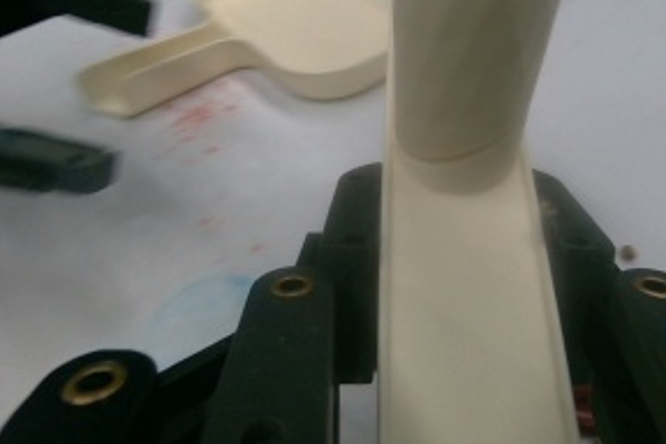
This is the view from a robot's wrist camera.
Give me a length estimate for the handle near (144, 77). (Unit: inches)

3.3

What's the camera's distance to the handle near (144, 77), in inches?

10.1

